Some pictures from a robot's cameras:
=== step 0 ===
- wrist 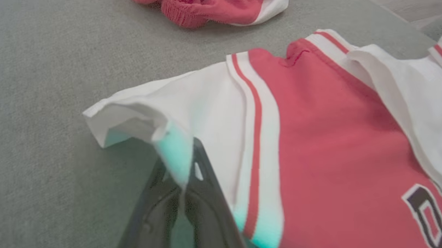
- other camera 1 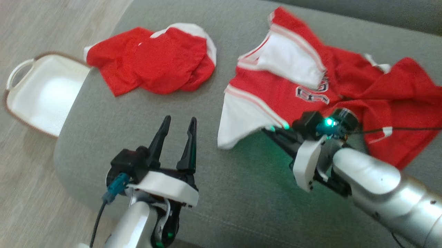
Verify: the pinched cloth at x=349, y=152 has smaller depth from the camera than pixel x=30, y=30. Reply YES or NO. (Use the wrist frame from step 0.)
YES
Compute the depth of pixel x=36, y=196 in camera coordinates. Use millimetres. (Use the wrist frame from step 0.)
146 mm
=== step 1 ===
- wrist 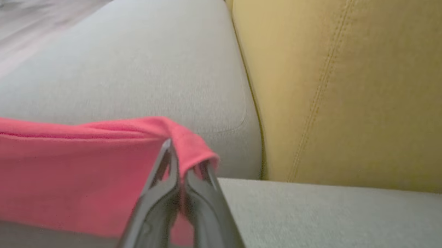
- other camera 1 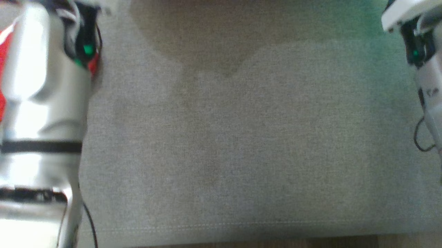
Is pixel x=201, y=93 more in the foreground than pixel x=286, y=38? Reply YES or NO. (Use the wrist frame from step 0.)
YES
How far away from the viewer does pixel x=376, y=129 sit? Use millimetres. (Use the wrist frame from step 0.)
167 mm
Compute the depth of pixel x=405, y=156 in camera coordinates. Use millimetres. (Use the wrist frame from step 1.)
376 mm
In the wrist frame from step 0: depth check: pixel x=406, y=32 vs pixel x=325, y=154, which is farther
pixel x=406, y=32
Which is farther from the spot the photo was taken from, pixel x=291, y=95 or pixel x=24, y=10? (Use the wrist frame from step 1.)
pixel x=24, y=10
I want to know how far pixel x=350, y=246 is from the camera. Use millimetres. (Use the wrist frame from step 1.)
245 mm
